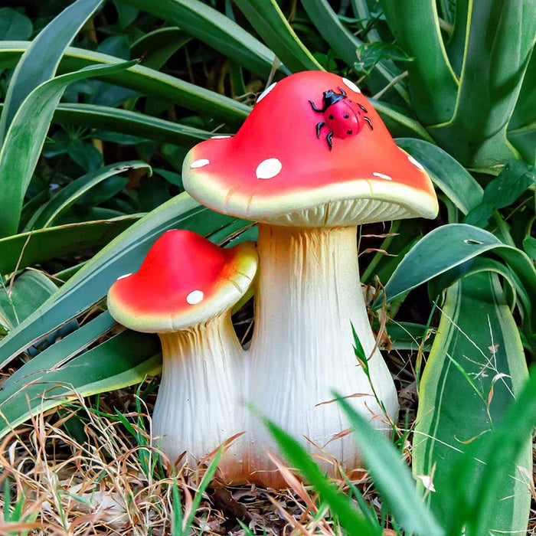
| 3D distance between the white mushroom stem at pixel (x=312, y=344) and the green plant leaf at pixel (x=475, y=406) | 148 millimetres. |
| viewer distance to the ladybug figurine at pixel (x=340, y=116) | 826 millimetres. |
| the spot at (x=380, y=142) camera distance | 857 millimetres. |
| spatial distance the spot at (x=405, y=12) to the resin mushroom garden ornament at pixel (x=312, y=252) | 288 millimetres. |
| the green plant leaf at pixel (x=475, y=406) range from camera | 888 millimetres. |
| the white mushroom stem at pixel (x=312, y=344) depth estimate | 885 millimetres. |
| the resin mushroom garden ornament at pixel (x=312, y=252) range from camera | 884 millimetres. |
